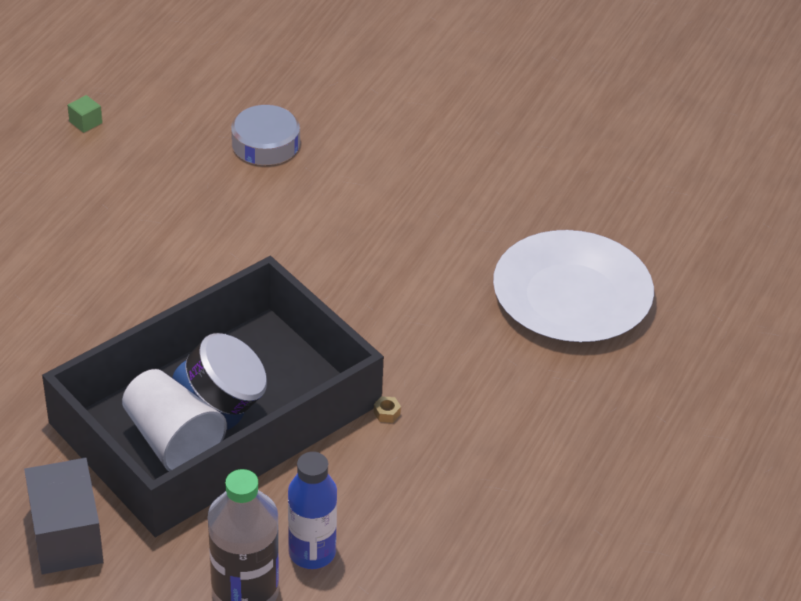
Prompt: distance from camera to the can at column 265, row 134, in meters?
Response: I'd estimate 2.35 m.

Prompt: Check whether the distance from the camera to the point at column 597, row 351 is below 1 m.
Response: No.

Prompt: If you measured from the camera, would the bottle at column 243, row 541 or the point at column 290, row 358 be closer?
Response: The closer one is the bottle at column 243, row 541.

